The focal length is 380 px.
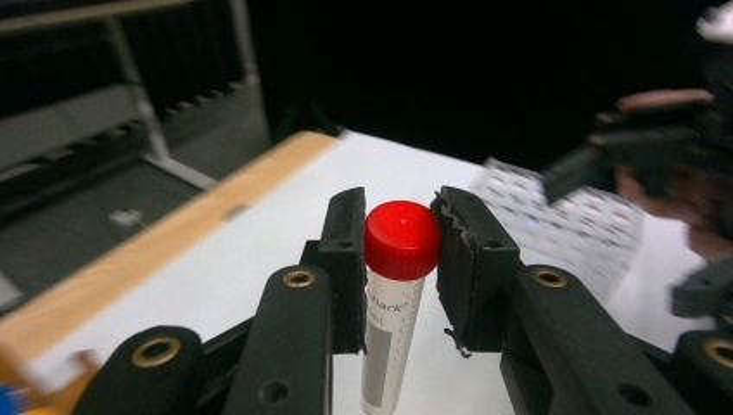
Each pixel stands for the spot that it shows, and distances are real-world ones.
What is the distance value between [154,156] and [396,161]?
1.576 metres

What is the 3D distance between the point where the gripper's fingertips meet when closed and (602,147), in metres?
0.183

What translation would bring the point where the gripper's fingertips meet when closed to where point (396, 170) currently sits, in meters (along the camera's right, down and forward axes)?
(0.035, -0.063, 0.439)

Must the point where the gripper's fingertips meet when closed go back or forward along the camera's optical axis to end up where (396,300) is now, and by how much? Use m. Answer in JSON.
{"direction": "back", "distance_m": 0.018}

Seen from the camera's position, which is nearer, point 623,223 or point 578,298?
point 578,298

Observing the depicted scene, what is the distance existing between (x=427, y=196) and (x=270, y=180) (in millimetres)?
238

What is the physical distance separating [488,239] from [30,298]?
1.529 metres

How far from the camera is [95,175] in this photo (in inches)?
66.72

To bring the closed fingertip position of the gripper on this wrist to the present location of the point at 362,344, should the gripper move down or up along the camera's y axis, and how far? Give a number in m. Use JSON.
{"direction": "down", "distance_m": 0.022}

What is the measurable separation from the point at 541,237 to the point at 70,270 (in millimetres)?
1454

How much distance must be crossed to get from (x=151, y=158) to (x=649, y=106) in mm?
1944

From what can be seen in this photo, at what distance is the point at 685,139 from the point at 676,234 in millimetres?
303

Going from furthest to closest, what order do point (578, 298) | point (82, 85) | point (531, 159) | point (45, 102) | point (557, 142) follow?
point (82, 85)
point (45, 102)
point (531, 159)
point (557, 142)
point (578, 298)

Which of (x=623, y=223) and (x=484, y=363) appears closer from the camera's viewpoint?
(x=484, y=363)

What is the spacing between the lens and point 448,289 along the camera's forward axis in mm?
87

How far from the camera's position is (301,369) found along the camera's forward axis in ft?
0.165

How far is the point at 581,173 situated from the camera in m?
0.234

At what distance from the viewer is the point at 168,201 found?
152.6 cm

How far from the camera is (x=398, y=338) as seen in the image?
11.1 centimetres

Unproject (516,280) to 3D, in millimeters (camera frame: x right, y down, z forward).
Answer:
(28, 14, 71)

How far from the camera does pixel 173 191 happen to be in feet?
5.199

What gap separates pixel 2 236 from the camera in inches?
53.89

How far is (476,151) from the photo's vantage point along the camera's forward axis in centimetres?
115.4

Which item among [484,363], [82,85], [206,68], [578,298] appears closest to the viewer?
[578,298]

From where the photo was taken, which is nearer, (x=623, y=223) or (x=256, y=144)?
(x=623, y=223)

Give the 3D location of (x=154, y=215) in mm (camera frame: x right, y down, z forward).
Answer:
(-824, 27, 1453)

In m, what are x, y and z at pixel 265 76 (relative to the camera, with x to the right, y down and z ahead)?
(-0.390, -0.506, 1.444)
